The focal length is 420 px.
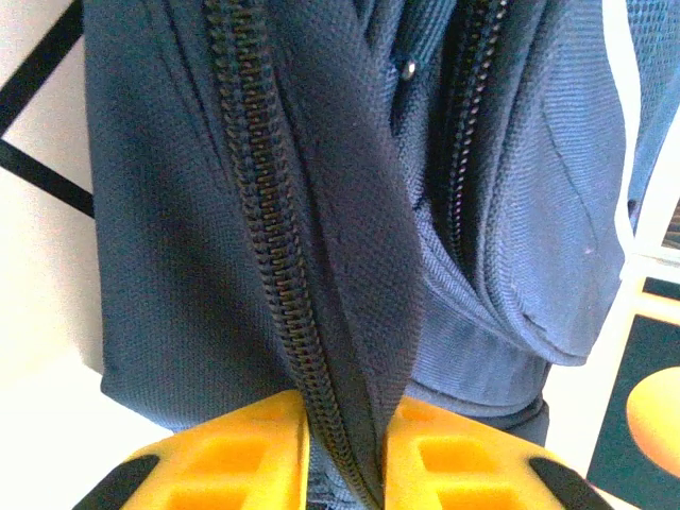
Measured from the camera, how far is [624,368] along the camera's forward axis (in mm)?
723

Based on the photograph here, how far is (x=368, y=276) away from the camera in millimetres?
73

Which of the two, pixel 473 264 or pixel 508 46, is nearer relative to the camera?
pixel 508 46

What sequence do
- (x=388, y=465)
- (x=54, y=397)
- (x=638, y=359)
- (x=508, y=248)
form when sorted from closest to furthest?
(x=388, y=465) → (x=54, y=397) → (x=508, y=248) → (x=638, y=359)

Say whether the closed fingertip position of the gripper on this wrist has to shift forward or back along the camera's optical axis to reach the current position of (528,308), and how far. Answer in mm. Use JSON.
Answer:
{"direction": "forward", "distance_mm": 33}

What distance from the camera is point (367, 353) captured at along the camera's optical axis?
0.08 meters

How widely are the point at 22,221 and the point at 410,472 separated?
0.08m

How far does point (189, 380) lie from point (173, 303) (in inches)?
0.75

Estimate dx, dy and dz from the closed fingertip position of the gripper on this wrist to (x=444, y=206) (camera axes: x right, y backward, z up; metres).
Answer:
(0.023, -0.004, 0.046)

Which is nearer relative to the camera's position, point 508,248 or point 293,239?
point 293,239

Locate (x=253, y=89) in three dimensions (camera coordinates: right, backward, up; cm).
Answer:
(-1.3, -6.4, 2.6)

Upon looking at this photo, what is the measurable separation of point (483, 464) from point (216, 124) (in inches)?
2.70

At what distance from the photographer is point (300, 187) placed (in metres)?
0.07

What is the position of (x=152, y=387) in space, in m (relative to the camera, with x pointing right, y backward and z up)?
(-0.042, -0.095, -0.029)

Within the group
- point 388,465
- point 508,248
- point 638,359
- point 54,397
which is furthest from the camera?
point 638,359

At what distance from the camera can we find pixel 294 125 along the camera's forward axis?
0.07m

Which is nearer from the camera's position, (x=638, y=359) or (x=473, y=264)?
(x=473, y=264)

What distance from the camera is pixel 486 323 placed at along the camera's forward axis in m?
0.12

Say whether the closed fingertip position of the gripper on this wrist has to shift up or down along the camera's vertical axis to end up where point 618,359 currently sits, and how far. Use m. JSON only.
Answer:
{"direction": "down", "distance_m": 0.145}

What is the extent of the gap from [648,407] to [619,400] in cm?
4.0

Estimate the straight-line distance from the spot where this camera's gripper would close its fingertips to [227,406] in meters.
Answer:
0.03

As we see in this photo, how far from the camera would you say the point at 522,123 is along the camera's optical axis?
89 millimetres

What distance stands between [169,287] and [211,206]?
21mm

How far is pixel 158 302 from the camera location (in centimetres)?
8.9

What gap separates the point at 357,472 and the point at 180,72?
0.08 meters

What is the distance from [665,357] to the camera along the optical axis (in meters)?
0.71

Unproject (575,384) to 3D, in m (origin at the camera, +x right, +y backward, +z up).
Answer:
(0.419, -0.736, -0.224)
